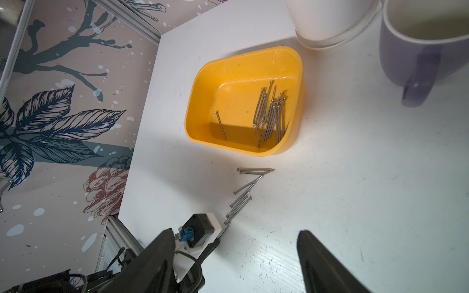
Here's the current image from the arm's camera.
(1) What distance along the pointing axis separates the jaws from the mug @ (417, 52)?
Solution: ~0.099 metres
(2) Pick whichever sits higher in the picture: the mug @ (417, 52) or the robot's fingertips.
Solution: the mug @ (417, 52)
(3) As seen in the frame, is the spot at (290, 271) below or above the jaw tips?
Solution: below
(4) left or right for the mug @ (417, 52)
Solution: right
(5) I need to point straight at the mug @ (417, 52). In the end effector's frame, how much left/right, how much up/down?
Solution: right: 0.157 metres / up: 0.091 metres
